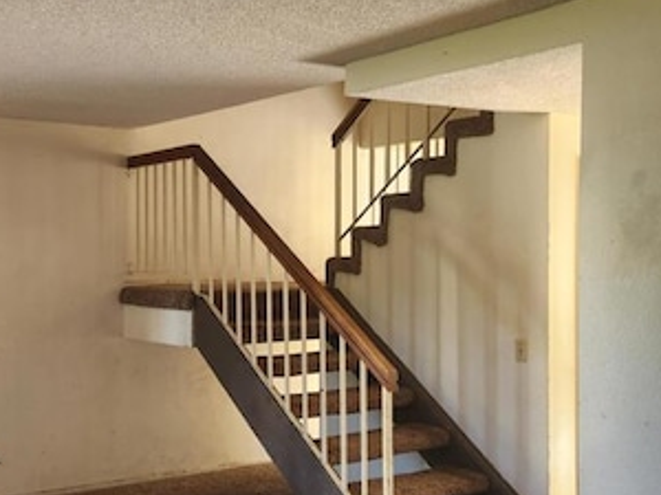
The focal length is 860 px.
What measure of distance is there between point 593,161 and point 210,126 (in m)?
3.37

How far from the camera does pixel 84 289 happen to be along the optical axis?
4.87m

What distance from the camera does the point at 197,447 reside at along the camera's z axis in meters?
5.39

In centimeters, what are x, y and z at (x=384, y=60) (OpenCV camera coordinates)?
(19, -67, 311)

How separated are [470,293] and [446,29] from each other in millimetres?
1671

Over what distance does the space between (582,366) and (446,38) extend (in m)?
1.15

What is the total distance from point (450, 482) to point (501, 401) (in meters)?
0.45

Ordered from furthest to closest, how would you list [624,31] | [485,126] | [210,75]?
[485,126]
[210,75]
[624,31]

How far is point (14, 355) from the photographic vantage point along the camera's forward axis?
461cm

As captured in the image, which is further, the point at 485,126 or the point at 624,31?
the point at 485,126

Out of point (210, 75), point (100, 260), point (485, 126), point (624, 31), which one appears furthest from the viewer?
point (100, 260)

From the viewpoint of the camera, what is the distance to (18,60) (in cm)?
313

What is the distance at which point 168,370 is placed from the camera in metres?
5.27

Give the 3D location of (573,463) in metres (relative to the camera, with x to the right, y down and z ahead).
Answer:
(1.09, 0.97, 3.96)

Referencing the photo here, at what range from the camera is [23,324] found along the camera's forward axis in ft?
15.2

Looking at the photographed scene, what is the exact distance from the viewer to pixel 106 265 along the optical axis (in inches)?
196

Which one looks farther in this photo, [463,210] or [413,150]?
[413,150]

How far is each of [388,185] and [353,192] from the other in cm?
50

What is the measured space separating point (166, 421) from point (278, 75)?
2.63 meters

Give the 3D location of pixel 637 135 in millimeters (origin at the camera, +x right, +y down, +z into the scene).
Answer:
(795, -292, 2335)

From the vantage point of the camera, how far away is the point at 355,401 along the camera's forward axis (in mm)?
4246

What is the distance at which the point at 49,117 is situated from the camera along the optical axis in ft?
15.0

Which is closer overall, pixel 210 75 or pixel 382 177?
pixel 210 75
